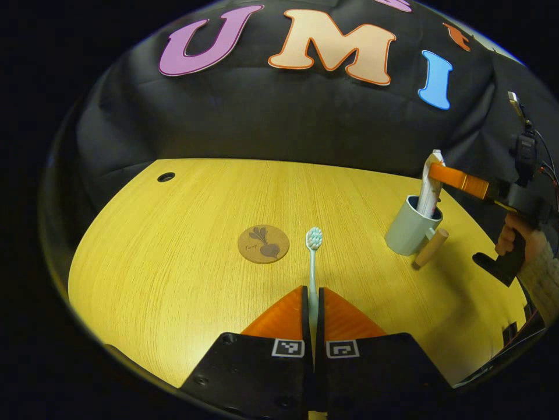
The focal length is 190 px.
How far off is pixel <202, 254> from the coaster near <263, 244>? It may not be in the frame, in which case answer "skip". Looks like 9.5 cm.
